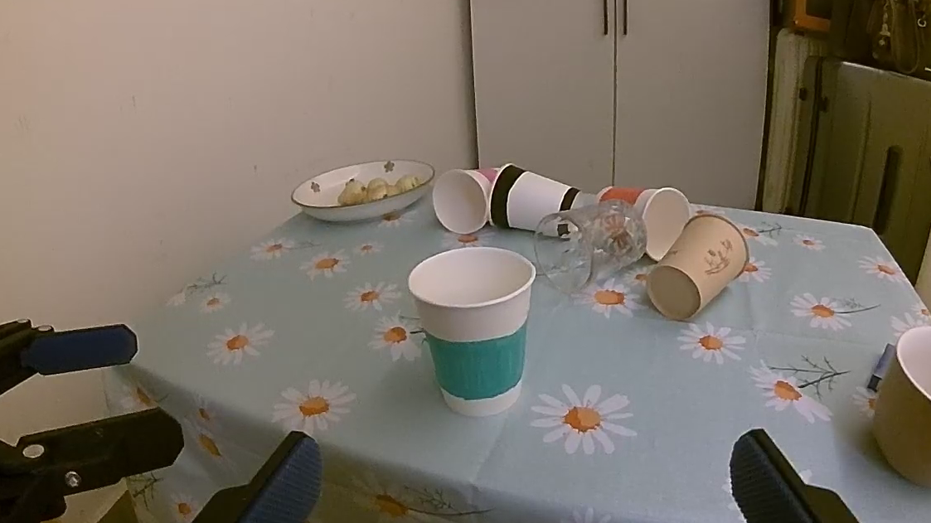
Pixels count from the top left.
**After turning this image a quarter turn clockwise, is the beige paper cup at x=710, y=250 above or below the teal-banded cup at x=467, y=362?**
below

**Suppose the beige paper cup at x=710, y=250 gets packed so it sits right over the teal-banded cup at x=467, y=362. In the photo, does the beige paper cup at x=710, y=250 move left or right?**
left

